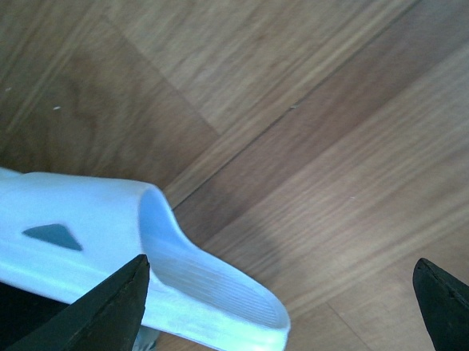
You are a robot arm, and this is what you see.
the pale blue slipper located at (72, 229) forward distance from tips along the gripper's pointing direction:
6.1 centimeters
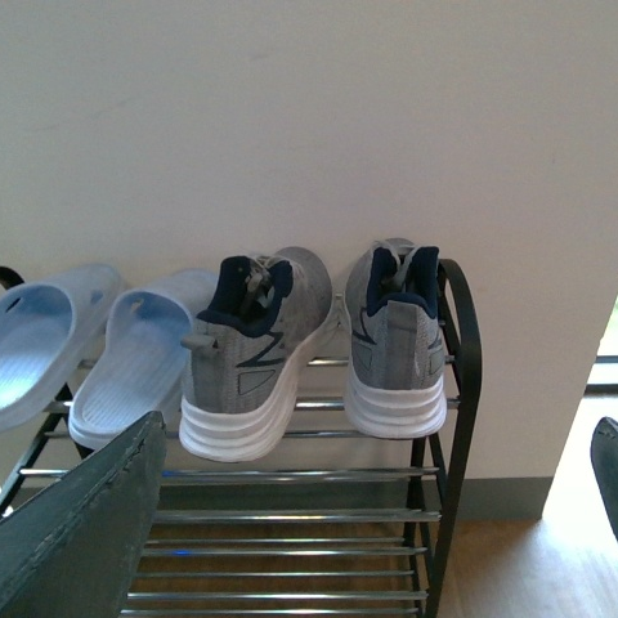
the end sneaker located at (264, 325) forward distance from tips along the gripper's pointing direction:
23.4 centimeters
